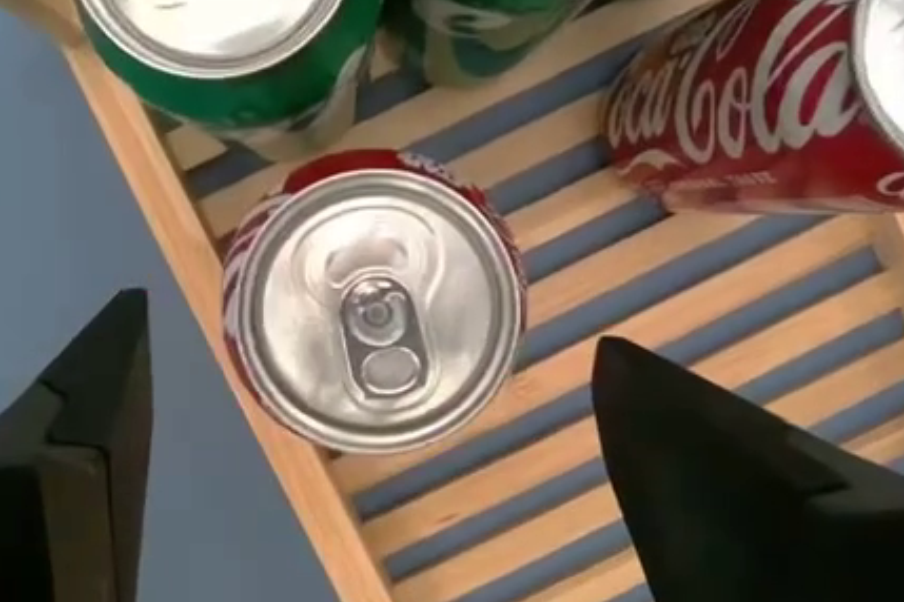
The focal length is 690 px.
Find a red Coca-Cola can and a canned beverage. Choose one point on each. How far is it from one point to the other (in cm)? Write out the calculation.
Red Coca-Cola can: at (829, 97), depth ≈ 12.6 cm
Canned beverage: at (374, 281), depth ≈ 12.1 cm
Gap in the image plane ≈ 9.1 cm
Depth gap = 12.6 − 12.1 = 0.5 cm
Total distance = √(gap in the image plane² + depth gap²) = √(9.1² + 0.5²) = 9.1 cm
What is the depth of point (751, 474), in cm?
6.7
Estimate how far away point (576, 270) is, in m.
0.242
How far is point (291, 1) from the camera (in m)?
0.118
